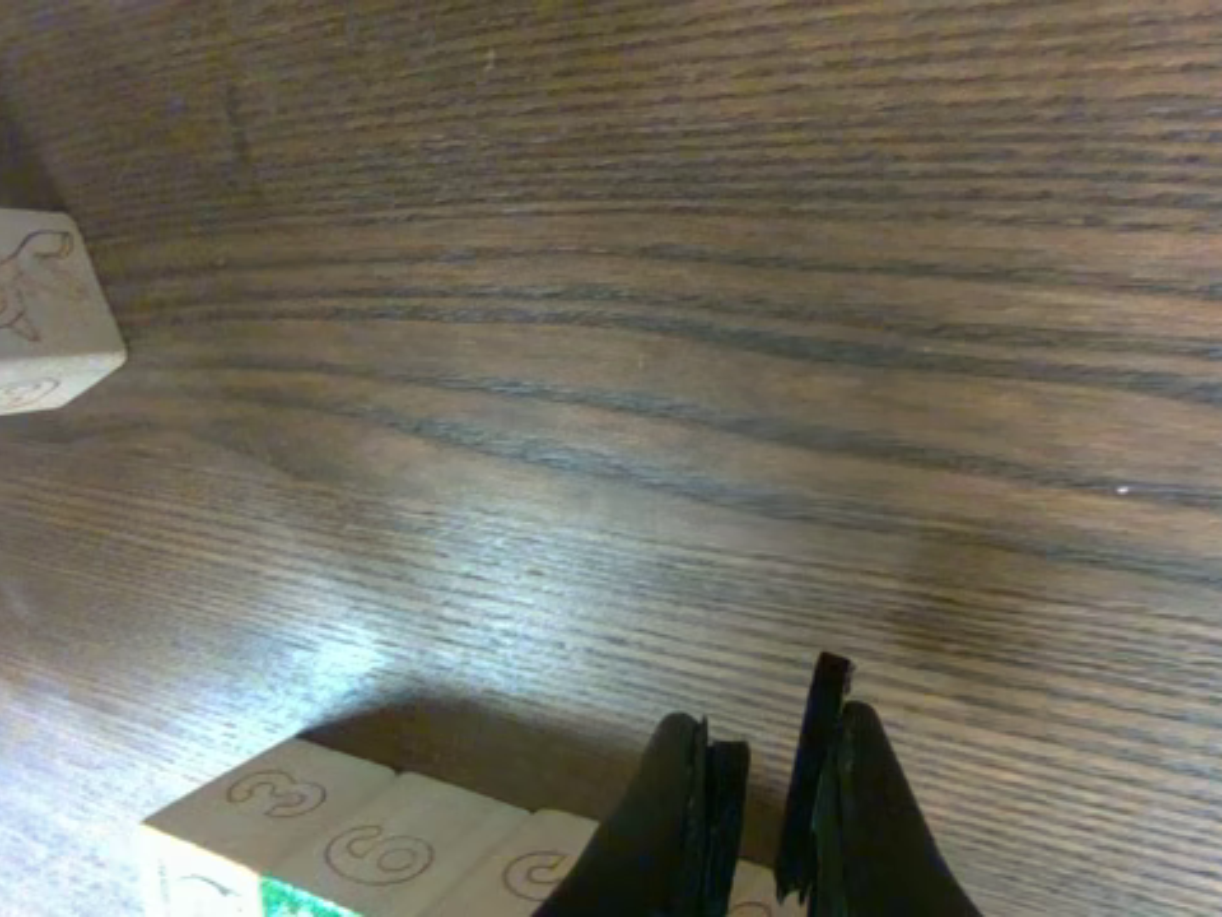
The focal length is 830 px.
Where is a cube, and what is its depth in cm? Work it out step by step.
Pixel: (16, 345)
Edges: (15, 212), (15, 411)
Apparent size = 411 − 212 = 199 px
Physical size ≈ 3.7 cm
Depth = focal length × physical size ÷ apparent size = 830 × 3.7 ÷ 199 = 15.4 cm
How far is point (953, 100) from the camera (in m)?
0.092
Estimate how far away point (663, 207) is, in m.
0.109
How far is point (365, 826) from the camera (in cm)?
13.4
